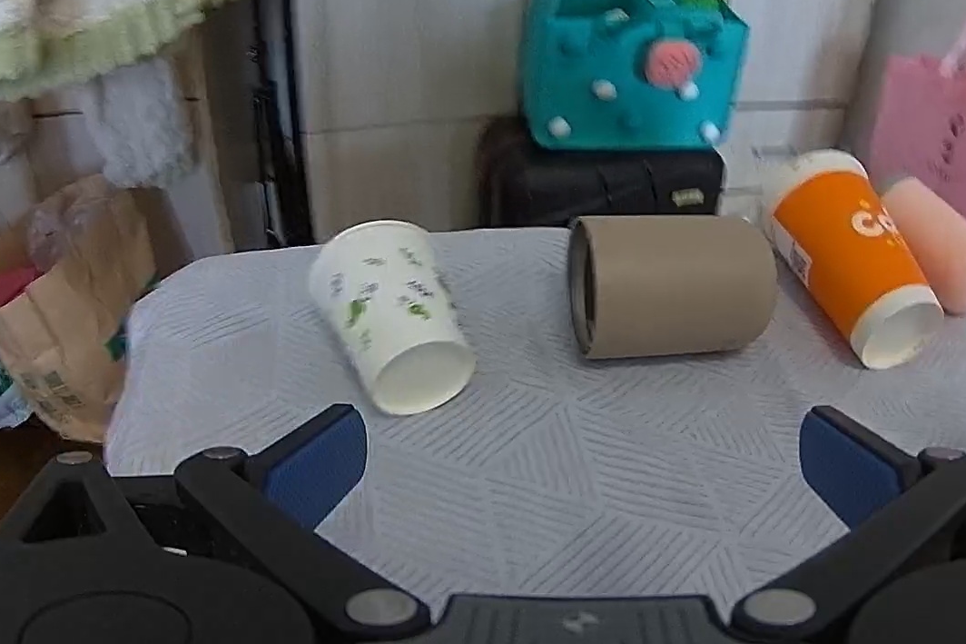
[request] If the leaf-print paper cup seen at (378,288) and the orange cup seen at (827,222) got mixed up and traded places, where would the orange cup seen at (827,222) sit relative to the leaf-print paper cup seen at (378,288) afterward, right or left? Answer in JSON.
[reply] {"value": "left"}
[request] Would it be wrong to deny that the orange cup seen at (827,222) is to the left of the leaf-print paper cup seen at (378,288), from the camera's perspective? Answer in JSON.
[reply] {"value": "no"}
